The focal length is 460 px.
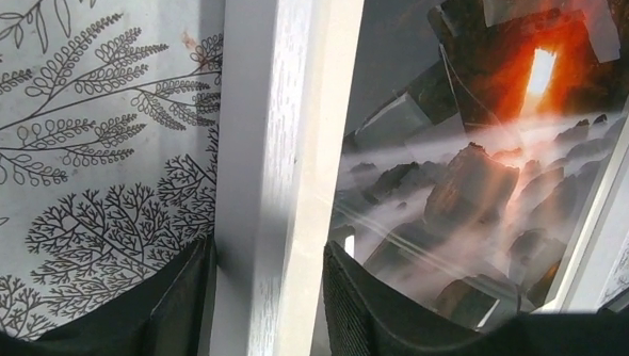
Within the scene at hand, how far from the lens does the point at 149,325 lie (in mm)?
74

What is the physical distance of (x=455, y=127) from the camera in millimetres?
209

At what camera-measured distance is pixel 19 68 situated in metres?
0.098

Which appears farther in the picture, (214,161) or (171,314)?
(214,161)

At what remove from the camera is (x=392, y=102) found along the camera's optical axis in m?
0.178

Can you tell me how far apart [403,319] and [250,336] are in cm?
8.8

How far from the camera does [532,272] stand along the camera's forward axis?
32.3cm

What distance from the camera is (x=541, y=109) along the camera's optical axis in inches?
9.90

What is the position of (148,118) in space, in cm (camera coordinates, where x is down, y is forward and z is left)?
(-1.6, 12.2, 4.5)

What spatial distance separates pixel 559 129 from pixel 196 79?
0.742 feet

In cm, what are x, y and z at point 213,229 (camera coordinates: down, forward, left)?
(1.7, 14.9, 3.3)

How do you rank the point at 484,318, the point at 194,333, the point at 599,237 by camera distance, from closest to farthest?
the point at 194,333 → the point at 484,318 → the point at 599,237

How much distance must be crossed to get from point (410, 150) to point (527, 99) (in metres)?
0.084

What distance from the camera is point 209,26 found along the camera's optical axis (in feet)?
0.405

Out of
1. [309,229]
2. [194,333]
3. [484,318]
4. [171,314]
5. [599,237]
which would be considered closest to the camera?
[171,314]

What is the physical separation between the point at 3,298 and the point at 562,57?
0.867ft

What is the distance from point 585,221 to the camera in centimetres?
35.1

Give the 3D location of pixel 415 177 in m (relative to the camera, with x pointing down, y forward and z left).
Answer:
(0.000, 0.204, -0.043)

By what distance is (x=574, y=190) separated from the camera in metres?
0.318

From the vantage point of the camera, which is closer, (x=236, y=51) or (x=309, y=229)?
(x=236, y=51)

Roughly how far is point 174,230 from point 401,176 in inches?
3.96

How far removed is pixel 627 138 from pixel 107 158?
1.168 ft

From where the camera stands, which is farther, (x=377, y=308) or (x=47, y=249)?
(x=47, y=249)
